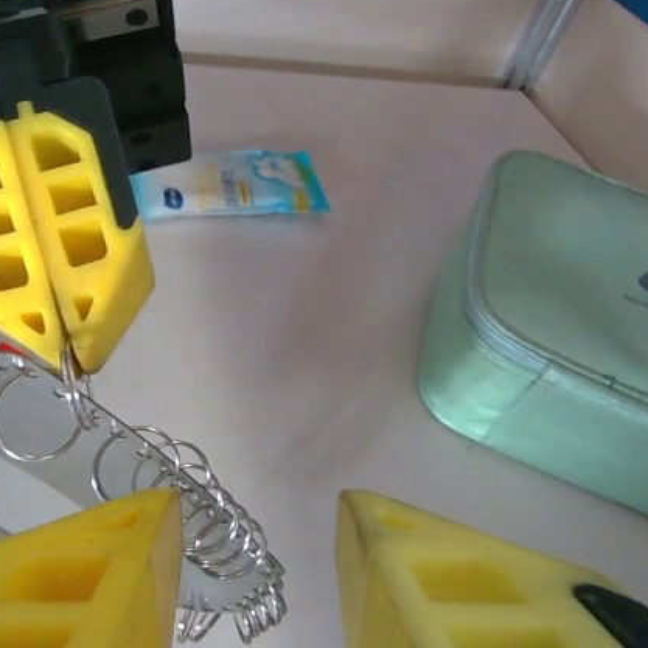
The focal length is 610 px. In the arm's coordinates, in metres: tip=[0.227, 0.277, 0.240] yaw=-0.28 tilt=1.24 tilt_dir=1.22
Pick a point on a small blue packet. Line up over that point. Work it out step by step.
Small blue packet: at (232, 184)
Where the gripper would land: below the picture
Error right in the picture ≈ 0.020 m
Error up in the picture ≈ 0.378 m
Picture right, in the arm's axes = (cos(yaw), sin(yaw)) = (cos(-0.28), sin(-0.28)) = (0.961, -0.276)
Picture up, in the arm's axes = (-sin(yaw), cos(yaw)) = (0.276, 0.961)
Move = error right · picture right + error up · picture up = 0.020 · (0.961, -0.276) + 0.378 · (0.276, 0.961) = (0.124, 0.358) m
New position = tip + move = (0.227, 0.277) + (0.124, 0.358) = (0.351, 0.635) m
Distance to move = √(0.124² + 0.358²) = 0.379 m
Lined up to begin with (within 0.02 m)? 0.379 ≥ 0.02, so no
